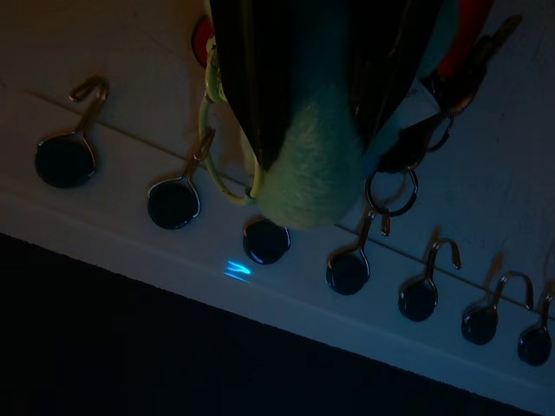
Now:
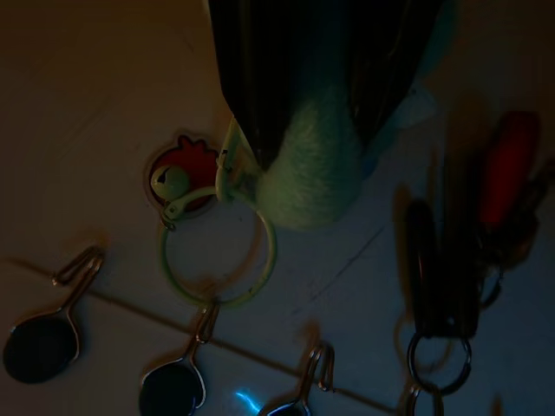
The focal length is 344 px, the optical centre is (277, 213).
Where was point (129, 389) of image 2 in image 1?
[139, 201]
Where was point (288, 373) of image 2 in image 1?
hidden
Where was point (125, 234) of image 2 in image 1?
[126, 68]
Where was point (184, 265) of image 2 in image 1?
[179, 100]
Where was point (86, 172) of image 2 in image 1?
[85, 5]
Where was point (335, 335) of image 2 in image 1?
hidden
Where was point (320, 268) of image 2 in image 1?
hidden
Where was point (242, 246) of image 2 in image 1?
hidden
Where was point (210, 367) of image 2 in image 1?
[204, 187]
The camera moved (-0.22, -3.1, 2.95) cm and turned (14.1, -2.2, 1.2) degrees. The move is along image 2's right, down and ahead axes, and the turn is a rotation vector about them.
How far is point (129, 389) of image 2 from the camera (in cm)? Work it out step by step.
In image 1: (139, 201)
Lens distortion: small
With the camera's turn undone = (139, 201) rotated by (-14.1, 2.2, -1.2) degrees = (152, 289)
Parallax in y = 289 − 389 = -100 px
Pixels from centre = 289 − 213 = 76 px
Depth = (focal length × move down − pixels from centre × move ahead) / parallax = (344 × (-3.1) − 76 × 2.95) / (-100) = (-1066.4 − 224.2) / (-100) = -1290.6 / (-100) = 12.9 cm
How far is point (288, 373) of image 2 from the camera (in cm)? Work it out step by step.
In image 1: hidden, so can't triangulate
Depth by eye ≈ 13.4 cm
